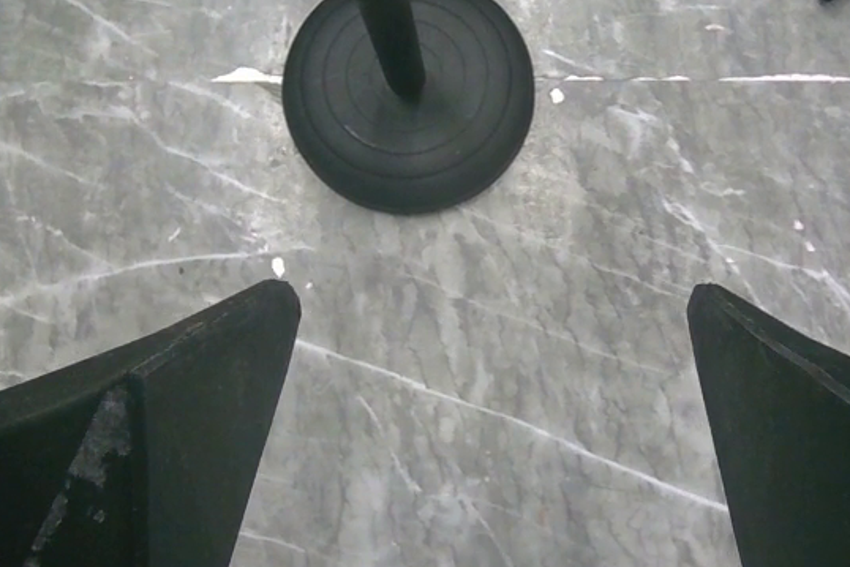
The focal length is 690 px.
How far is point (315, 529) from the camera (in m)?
0.272
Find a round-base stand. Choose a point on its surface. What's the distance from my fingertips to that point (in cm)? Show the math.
Where the fingertips would meet: at (486, 301), depth ≈ 14.9 cm
Round-base stand: at (409, 155), depth ≈ 29.1 cm
Ahead = object depth - fingertip depth = 29.1 - 14.9 = 14.2 cm
Right of the fingertips ≈ -3.8 cm
Down from the fingertips ≈ -4.4 cm
Straight-line distance = sqrt(ahead^2 + right^2 + down^2) = sqrt(14.2^2 + (-3.8)^2 + (-4.4)^2) = 15.3 cm
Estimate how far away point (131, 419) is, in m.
0.090
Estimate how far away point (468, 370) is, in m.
0.286
